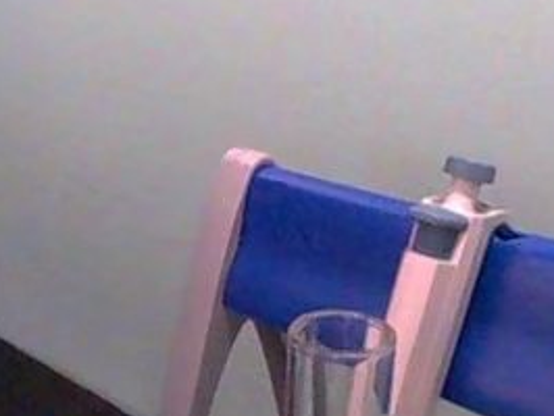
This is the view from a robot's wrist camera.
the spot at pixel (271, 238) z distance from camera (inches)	15
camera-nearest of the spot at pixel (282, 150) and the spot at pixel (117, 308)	spot at pixel (282, 150)
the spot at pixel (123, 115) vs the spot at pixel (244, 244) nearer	spot at pixel (244, 244)
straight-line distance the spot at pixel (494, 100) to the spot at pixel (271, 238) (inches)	5
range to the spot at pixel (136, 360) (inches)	26
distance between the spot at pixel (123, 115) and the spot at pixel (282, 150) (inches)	6
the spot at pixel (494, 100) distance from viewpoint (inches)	16
